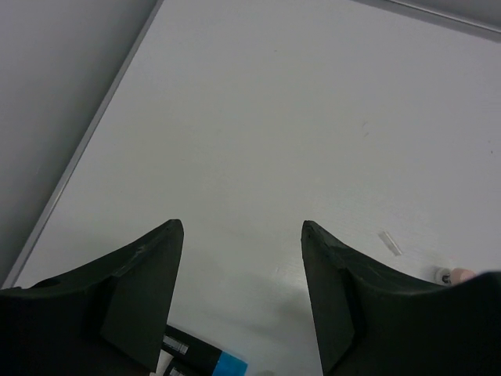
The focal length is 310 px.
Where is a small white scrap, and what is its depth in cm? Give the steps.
Position in the image: (383, 235)
Endpoints: (381, 231), (398, 254)
Apparent span = √((398 − 381)² + (254 − 231)²) = 29 px
True span ≈ 3.5 cm
Depth = focal length × true span / apparent span = 310 × 3.5 / 29 = 37.4 cm
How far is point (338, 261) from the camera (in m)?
0.091
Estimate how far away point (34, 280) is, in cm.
34.9
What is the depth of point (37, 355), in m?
0.056
